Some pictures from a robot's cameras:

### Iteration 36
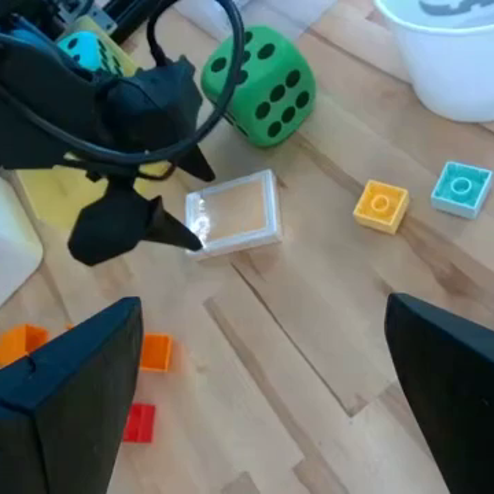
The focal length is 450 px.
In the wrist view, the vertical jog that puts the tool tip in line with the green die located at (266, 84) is 49 mm up.

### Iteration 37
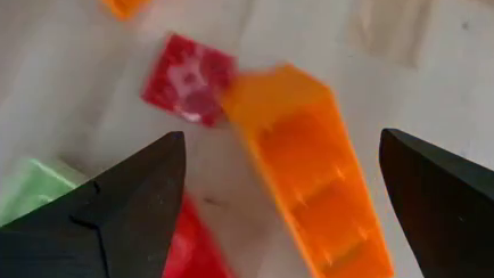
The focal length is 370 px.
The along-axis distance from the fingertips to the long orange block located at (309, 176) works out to 12 mm.
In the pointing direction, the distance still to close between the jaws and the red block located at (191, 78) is 50 mm.
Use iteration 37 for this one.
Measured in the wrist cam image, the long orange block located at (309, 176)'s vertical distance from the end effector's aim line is 17 mm down.
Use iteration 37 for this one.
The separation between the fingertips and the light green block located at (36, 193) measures 100 mm.
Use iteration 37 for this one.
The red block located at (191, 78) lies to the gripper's left.
